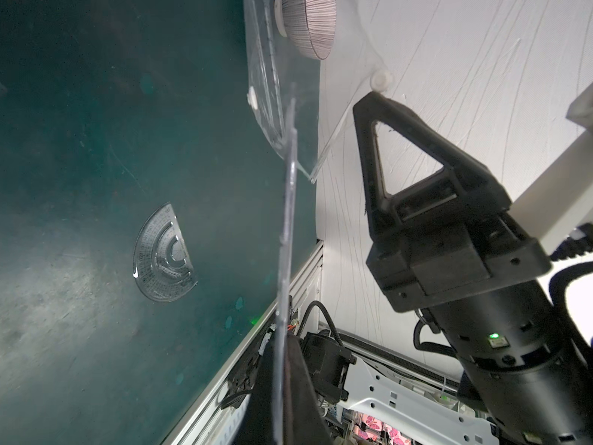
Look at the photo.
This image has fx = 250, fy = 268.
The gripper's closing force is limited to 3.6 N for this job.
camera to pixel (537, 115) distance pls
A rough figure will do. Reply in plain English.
The distance between the lens and pixel (537, 115) is 0.43 metres.
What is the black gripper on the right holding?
The black gripper on the right doesn't appear to be holding anything.
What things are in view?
Protractor, striped bowl-like object, clear plastic sheet, robot arms, green table, white curtain
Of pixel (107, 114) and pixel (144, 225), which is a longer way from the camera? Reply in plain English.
Comparing pixel (107, 114) with pixel (144, 225), the object at greater depth is pixel (144, 225).
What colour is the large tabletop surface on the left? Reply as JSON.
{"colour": "dark green"}
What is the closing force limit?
The closing force limit is 3.6 N.
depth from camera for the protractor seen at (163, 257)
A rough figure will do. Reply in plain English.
The camera sees the protractor seen at (163, 257) at a depth of 0.23 metres.
